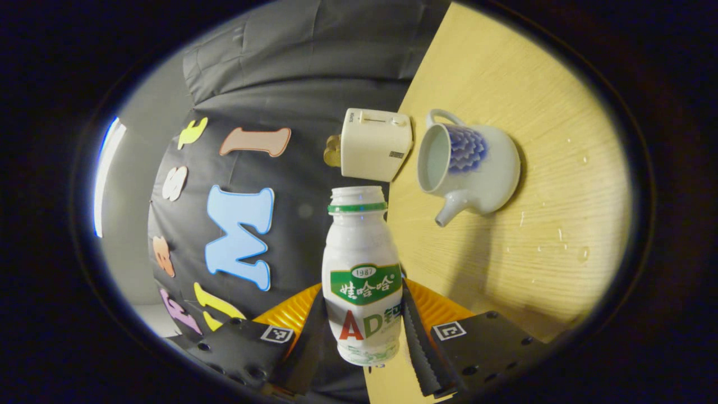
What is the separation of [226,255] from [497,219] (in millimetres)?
729

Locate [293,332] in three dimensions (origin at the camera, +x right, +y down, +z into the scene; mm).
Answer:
(-32, 70, 61)

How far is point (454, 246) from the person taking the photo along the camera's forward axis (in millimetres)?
187

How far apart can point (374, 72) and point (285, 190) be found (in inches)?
22.55

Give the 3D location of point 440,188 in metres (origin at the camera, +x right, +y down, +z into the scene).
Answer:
(0.053, -0.012, 0.110)

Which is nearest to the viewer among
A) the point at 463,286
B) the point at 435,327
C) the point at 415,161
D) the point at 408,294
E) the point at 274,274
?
the point at 435,327

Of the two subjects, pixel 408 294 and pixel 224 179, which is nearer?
pixel 408 294

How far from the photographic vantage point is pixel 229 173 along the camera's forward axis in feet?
1.781

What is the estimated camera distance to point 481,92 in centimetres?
12.1

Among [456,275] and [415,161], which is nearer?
[456,275]

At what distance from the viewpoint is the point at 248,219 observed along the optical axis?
51.8 centimetres

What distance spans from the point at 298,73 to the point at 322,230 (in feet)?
2.113

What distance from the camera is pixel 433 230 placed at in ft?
0.824

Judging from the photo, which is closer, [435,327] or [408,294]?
[435,327]

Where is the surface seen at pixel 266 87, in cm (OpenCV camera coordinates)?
(-38.7, -55.0, 51.6)

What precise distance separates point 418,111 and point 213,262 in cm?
85.4

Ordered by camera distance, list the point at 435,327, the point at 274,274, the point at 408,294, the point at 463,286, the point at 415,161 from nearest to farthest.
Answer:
the point at 435,327
the point at 408,294
the point at 463,286
the point at 415,161
the point at 274,274

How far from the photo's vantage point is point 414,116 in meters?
0.361

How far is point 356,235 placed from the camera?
0.336ft

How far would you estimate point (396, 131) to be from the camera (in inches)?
14.08

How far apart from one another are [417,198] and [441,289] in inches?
7.89

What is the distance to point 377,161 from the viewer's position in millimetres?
422

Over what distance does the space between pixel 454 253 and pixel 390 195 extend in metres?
0.390
